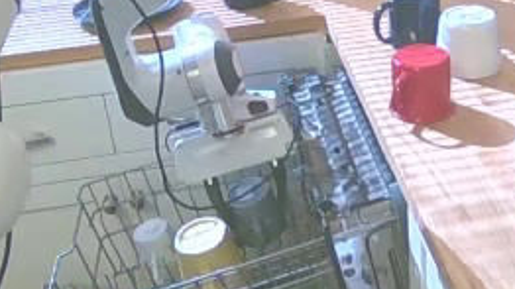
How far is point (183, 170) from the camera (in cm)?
123.2
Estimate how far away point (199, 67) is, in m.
1.093
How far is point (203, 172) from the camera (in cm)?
123.4
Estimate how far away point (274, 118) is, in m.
1.218
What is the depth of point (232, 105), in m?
1.198
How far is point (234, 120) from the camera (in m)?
1.202
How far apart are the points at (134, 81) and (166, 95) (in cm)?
4.8
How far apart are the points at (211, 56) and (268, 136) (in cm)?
19.8
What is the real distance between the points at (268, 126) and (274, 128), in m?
0.010
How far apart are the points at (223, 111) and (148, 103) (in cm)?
13.7
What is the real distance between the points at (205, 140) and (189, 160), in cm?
4.1
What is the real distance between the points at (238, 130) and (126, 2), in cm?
34.2
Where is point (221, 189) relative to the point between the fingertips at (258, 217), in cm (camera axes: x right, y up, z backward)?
-5.8, 4.9, 2.1
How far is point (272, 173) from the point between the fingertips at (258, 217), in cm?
8.2
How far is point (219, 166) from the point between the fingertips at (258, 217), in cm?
11.3
